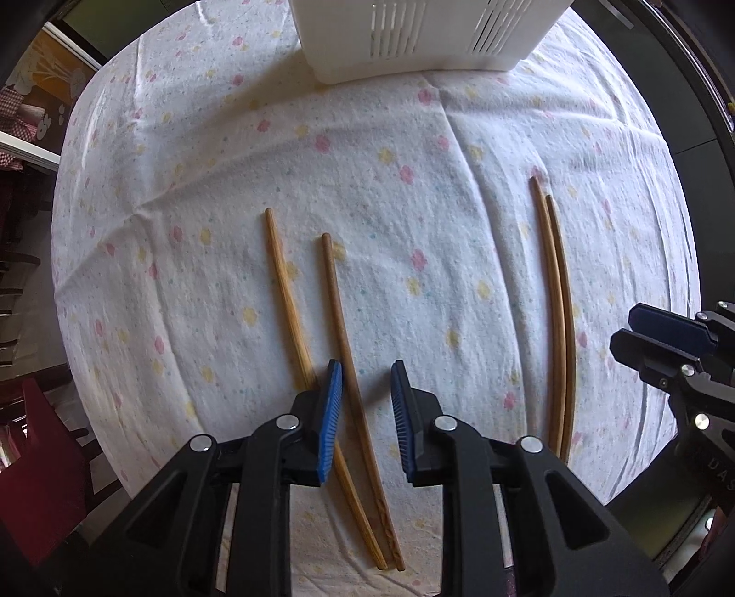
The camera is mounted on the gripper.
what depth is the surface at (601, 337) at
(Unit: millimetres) 131 millimetres
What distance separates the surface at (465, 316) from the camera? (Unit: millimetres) 128 millimetres
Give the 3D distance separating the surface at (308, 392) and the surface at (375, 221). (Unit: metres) 0.079 metres
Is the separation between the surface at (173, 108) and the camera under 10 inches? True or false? True
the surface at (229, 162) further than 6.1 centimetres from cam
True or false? True
